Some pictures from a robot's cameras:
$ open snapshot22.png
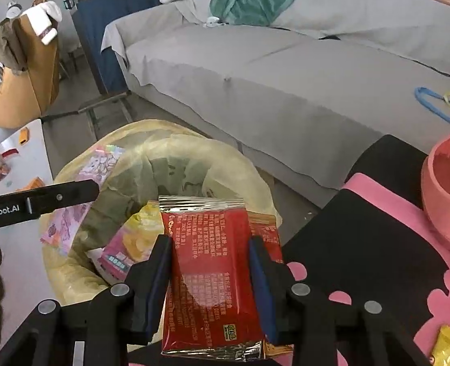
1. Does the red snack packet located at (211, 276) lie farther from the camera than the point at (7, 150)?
no
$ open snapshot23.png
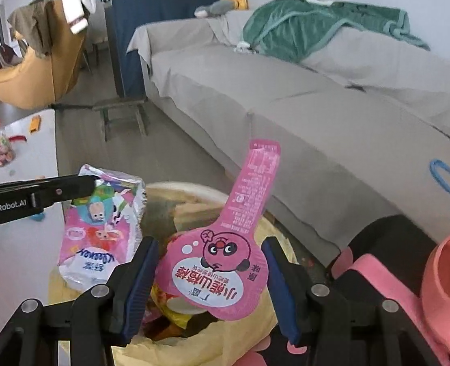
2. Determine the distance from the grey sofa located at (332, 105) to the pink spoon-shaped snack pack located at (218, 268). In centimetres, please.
84.2 centimetres
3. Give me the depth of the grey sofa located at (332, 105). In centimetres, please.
79.0 centimetres
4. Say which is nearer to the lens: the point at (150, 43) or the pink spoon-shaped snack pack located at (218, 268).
the pink spoon-shaped snack pack located at (218, 268)
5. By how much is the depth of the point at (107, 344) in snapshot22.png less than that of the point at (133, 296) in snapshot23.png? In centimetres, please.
2.3 centimetres
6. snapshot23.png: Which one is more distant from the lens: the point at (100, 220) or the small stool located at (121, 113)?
the small stool located at (121, 113)
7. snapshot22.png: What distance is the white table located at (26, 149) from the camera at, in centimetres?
67.2 centimetres
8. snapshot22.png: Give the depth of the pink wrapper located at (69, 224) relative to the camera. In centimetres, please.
18.0 centimetres
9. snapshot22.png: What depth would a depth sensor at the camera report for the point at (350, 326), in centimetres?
6.6 centimetres
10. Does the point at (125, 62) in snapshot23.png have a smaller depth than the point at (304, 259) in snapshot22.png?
no
